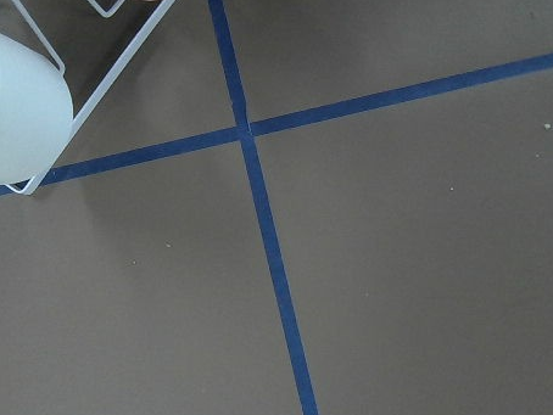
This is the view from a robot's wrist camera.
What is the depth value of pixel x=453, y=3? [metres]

About 0.399 m from the camera.

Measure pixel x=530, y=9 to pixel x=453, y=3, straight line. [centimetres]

I get 5.2 cm.

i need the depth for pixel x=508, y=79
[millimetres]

I'd say 398 mm.

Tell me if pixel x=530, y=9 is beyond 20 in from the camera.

no

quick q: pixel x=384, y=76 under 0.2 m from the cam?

no

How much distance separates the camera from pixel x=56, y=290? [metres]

Approximately 0.373 m.

